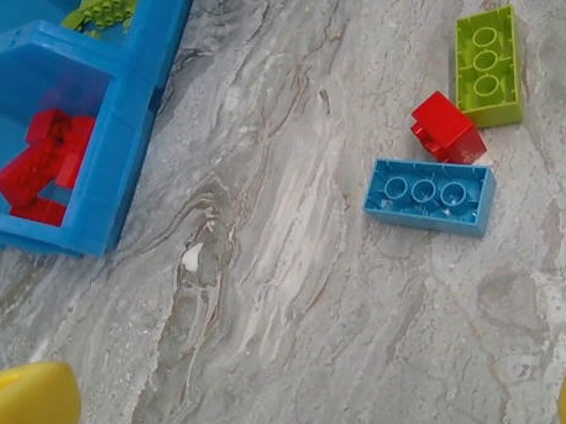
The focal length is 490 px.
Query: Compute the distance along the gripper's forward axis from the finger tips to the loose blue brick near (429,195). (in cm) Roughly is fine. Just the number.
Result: 17
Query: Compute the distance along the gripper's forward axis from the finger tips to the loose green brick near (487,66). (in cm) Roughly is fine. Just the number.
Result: 21
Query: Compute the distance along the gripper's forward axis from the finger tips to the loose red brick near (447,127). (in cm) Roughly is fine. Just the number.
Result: 18
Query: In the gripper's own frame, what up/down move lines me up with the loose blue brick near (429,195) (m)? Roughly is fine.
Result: down by 0.04
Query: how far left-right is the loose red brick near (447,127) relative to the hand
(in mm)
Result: right by 68
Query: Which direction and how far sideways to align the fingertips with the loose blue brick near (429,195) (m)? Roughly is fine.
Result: right by 0.06
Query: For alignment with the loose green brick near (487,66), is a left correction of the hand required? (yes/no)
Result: no
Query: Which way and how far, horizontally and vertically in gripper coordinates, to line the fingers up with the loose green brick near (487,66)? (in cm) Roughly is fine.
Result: right by 10; up by 3
